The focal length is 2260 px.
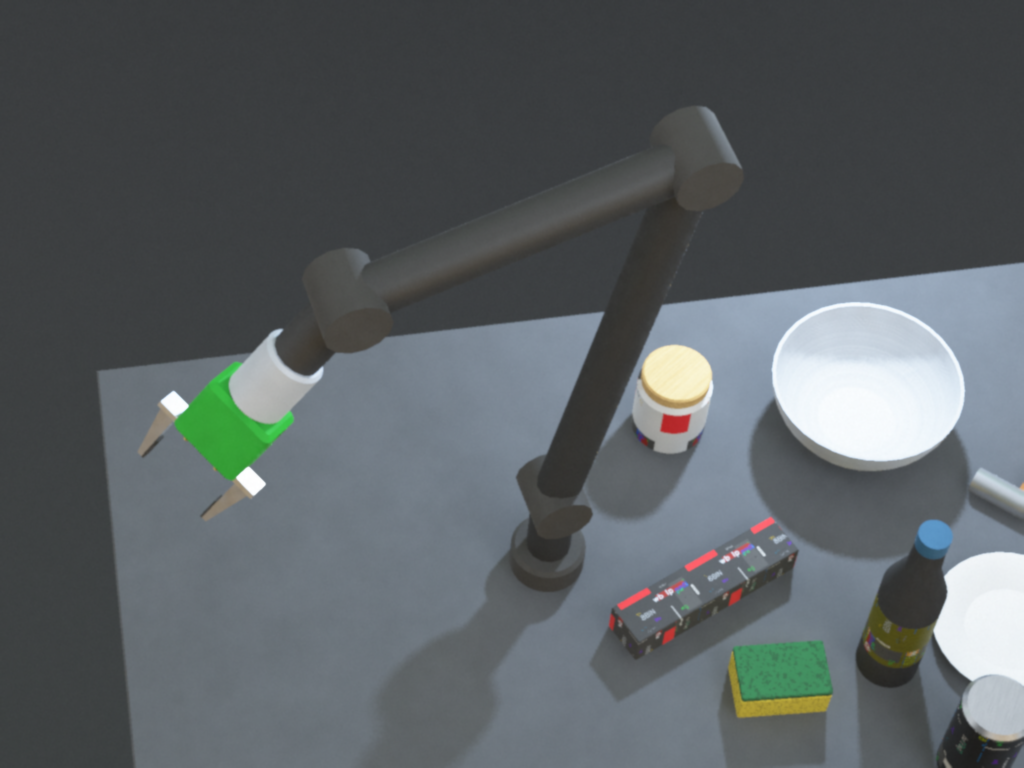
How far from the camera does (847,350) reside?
2332mm

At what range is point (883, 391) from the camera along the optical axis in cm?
232.6

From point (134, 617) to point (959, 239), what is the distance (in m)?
1.861

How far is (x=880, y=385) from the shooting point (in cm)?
232.9

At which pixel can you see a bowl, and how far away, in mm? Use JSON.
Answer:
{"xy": [867, 386], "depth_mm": 2330}

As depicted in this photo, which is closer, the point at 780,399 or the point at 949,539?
the point at 949,539

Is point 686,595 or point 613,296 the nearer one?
point 613,296

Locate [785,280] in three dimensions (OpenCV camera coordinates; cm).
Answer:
(42.7, -16.2, 353.0)

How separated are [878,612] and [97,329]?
1.685m

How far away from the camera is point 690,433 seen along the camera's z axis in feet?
7.378

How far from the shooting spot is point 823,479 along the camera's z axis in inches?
89.29

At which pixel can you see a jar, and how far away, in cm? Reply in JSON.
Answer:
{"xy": [672, 399], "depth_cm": 220.0}

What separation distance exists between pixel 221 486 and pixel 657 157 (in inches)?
27.37

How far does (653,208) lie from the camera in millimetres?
1782

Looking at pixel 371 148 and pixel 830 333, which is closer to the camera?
pixel 830 333

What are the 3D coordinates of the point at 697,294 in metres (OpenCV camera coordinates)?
(0.288, -0.139, 3.506)

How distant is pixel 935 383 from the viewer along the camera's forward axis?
2297 millimetres

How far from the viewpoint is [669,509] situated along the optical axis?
88.14 inches

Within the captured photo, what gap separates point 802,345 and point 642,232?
21.49 inches
